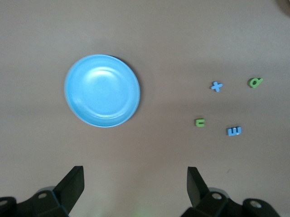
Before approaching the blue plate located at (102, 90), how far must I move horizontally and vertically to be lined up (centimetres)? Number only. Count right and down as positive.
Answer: -11.1, -8.9
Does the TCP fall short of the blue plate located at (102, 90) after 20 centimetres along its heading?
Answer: yes
